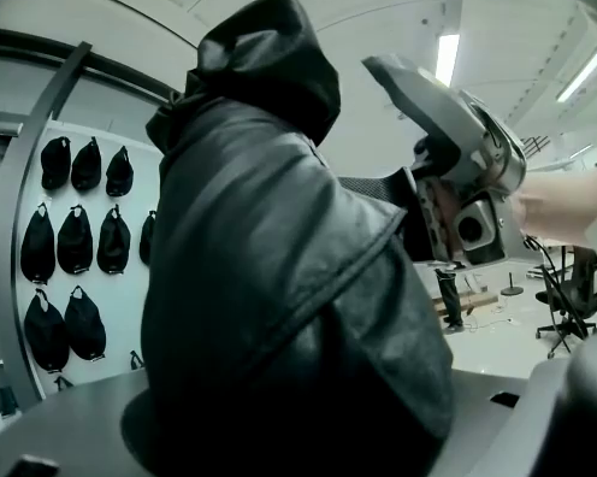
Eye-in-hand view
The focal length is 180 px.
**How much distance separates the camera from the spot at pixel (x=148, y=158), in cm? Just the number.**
78.2

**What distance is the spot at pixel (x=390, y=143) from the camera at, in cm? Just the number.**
280.4

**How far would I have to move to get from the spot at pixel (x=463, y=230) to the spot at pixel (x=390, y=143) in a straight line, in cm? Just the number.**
346.8

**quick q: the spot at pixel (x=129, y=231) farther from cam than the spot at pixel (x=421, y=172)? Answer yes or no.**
Yes.

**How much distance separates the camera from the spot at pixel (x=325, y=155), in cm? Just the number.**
294.3

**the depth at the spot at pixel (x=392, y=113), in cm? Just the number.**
209.0

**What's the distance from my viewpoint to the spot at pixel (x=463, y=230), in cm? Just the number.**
10.6

